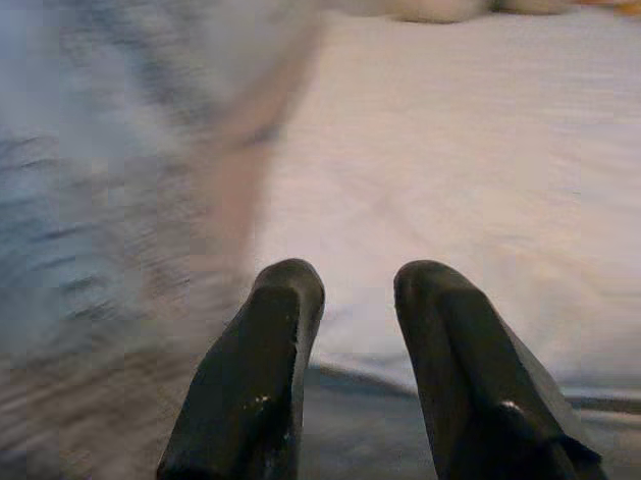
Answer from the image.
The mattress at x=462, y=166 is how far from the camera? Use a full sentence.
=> From where the picture was taken, the mattress at x=462, y=166 is about 50.6 cm away.
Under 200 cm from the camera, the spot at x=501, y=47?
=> Yes.
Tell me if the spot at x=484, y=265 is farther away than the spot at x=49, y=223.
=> Yes.
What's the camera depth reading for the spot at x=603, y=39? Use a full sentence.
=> In this image, the depth of the spot at x=603, y=39 is roughly 88.3 cm.
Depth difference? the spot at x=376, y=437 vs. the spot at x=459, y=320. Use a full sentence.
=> The depth gap between the spot at x=459, y=320 and the farther spot at x=376, y=437 is 32.1 cm.
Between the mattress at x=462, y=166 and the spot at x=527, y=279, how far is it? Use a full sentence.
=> Measured point to point, the spot at x=527, y=279 and the mattress at x=462, y=166 are 19.7 cm apart.
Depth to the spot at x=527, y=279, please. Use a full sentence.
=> The spot at x=527, y=279 appears at a camera distance of 35.3 cm.
